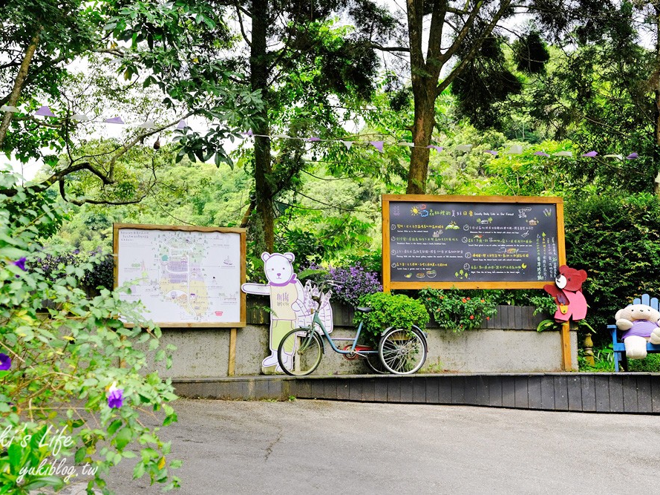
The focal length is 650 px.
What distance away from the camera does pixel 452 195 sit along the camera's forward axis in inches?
325

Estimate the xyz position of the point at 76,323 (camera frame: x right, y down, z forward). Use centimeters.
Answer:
(-94, 28, 241)

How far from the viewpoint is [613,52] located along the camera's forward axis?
31.3 feet

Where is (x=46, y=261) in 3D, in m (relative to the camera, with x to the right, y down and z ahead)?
(-3.23, 0.16, 7.41)

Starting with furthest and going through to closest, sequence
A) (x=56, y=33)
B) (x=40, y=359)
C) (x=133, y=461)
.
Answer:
(x=56, y=33)
(x=133, y=461)
(x=40, y=359)

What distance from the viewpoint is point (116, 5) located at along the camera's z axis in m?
6.46

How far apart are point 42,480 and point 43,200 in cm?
148

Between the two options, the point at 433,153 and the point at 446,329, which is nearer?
the point at 446,329

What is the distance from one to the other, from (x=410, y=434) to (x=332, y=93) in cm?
645

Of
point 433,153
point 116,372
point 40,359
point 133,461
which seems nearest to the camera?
point 116,372

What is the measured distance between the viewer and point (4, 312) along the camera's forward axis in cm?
233

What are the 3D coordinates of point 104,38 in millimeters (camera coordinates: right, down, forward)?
(-2901, -2682, 8356)

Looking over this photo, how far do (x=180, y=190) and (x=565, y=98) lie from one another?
7028 millimetres

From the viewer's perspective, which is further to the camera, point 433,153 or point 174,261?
point 433,153

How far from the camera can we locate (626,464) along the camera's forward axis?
16.0ft

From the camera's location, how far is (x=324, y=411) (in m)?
6.47

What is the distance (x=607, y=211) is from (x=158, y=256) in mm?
6026

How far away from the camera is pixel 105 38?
8.07 meters

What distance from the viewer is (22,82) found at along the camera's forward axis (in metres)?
7.62

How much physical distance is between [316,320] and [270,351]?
0.66m

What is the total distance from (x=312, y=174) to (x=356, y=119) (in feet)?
4.49

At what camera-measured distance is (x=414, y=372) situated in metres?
7.57
